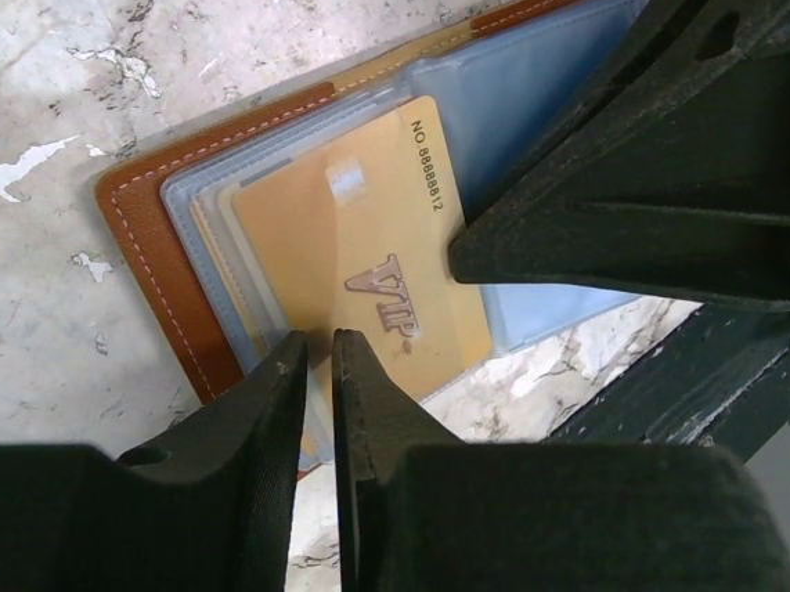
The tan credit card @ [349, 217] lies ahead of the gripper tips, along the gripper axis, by 21 millimetres.
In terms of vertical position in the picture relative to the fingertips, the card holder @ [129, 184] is further up.
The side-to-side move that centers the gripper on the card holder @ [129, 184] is 39 millimetres left.
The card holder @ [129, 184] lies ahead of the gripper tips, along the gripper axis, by 14 millimetres.
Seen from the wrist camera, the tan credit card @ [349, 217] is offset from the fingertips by 7 millimetres right.
